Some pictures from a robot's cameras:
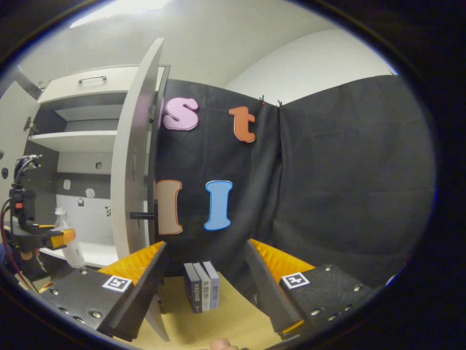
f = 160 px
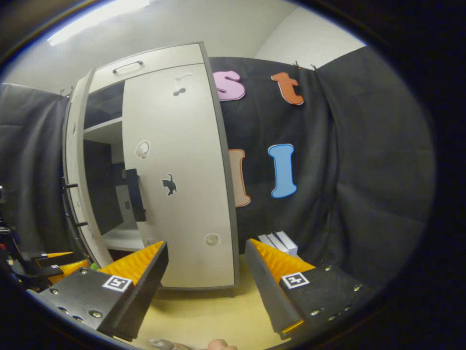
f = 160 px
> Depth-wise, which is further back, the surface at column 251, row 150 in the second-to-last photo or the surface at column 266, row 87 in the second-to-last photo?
The surface at column 266, row 87 in the second-to-last photo.
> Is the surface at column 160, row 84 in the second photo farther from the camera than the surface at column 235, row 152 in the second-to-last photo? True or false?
False.
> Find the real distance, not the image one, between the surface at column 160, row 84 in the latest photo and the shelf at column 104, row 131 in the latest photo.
Approximately 26.3 cm.
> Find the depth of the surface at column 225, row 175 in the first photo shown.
Approximately 70.7 cm.
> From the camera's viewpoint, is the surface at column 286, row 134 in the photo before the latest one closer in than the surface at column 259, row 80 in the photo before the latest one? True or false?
True.
